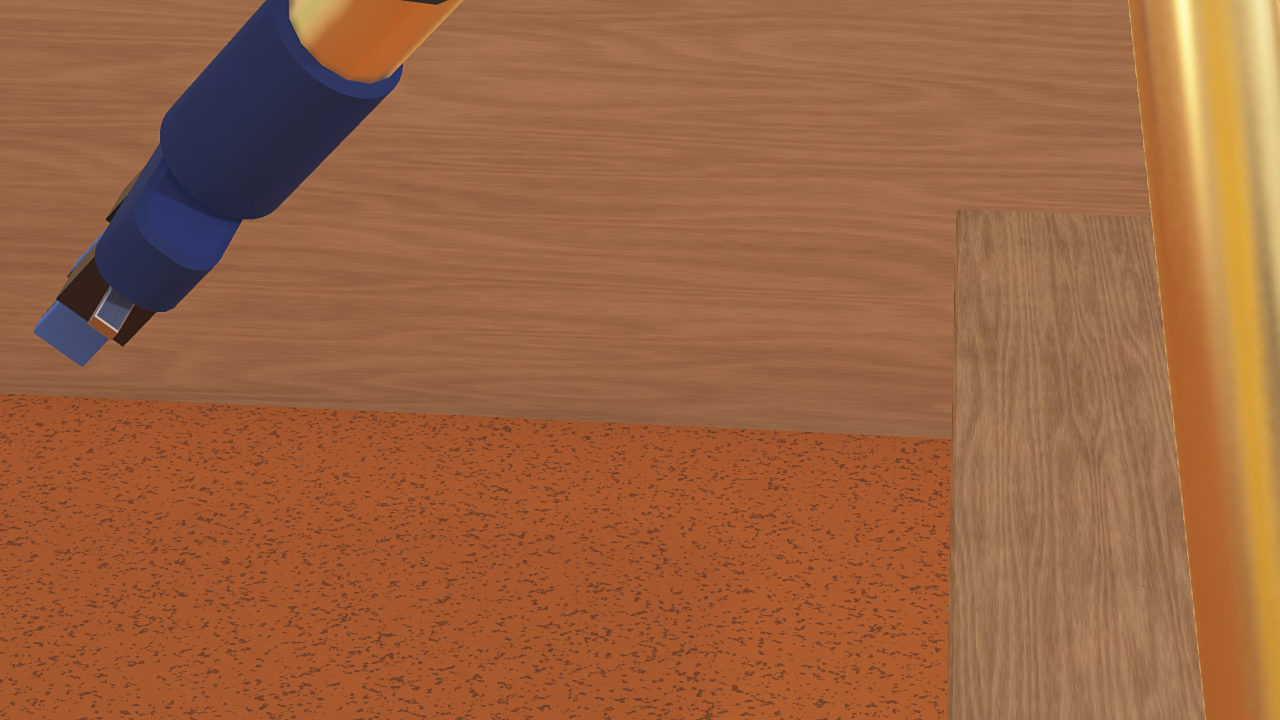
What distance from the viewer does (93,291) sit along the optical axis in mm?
895

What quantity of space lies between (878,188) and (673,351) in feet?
1.278

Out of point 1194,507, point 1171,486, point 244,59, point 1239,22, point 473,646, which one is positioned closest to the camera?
point 1239,22

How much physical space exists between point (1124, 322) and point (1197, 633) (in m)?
0.995

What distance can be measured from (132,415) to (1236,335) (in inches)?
129.22

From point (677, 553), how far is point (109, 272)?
259.8cm

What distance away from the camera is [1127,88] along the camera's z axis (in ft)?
11.829

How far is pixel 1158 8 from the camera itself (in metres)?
0.719

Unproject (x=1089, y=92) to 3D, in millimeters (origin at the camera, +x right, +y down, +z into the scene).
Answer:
(623, -371, 3613)

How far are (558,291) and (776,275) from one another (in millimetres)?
320

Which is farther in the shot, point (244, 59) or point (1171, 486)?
point (1171, 486)

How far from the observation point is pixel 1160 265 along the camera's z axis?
0.749 meters

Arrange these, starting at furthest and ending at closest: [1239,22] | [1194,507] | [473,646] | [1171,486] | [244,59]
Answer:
[473,646] > [1171,486] > [244,59] > [1194,507] > [1239,22]

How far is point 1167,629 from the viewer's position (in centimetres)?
132.5

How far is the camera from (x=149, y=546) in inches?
135.84

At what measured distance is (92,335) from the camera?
36.45 inches

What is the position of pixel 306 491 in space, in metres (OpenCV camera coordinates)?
(-0.464, 0.183, 3.624)

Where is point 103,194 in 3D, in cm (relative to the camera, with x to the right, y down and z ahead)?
(-79.0, -24.4, 383.5)

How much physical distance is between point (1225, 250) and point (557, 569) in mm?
2690

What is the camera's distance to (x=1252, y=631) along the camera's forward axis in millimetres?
764

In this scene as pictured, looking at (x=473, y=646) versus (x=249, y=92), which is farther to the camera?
(x=473, y=646)

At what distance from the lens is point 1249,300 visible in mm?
735
